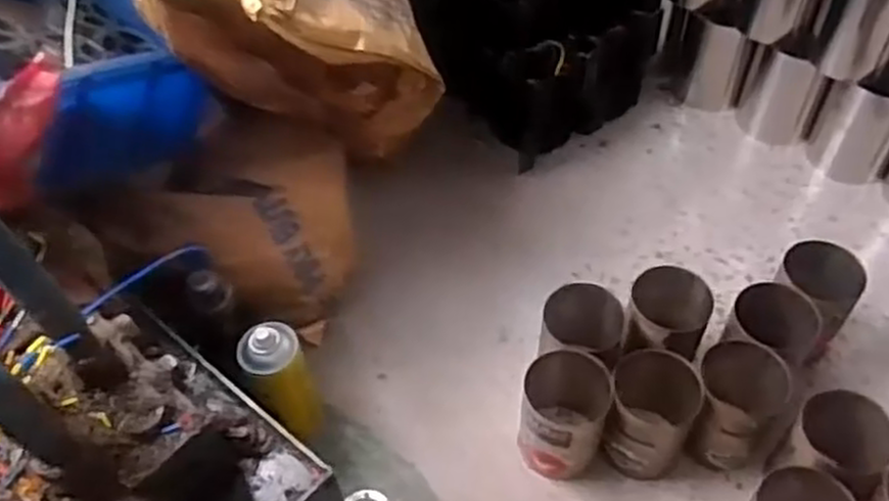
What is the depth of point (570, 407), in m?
0.811
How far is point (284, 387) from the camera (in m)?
0.825
